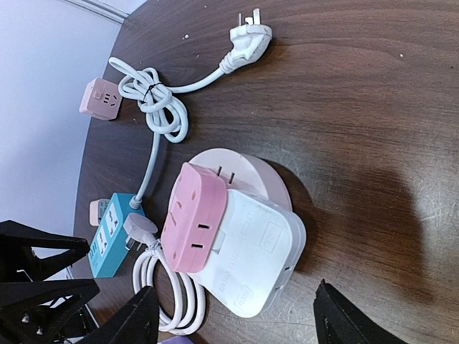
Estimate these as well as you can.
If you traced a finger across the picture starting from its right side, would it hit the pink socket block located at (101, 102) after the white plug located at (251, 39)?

Yes

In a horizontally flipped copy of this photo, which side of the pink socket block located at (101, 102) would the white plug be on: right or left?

Left

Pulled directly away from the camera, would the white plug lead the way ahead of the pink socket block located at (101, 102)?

No

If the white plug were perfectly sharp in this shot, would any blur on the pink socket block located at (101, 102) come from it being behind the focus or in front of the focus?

Behind the focus

